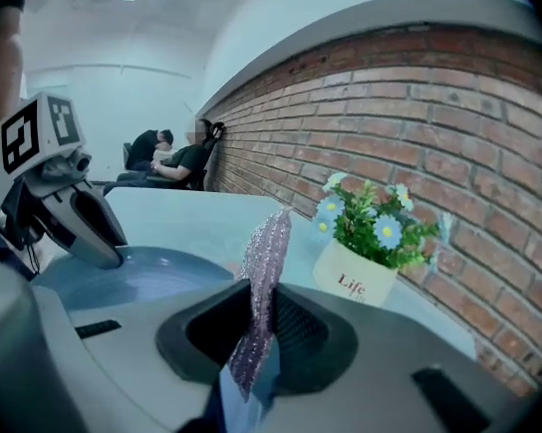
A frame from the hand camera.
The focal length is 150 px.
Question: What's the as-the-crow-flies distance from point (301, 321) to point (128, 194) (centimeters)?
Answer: Around 48 centimeters.

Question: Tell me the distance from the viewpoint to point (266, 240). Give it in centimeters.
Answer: Point (266, 240) sits about 10 centimeters away.

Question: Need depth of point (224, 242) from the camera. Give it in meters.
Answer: Somewhere near 0.27 meters.

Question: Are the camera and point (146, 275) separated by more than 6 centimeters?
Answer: Yep.

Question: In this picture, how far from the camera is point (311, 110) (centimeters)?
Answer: Point (311, 110) sits about 49 centimeters away.

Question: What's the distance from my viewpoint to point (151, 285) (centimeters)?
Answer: Somewhere near 13 centimeters.

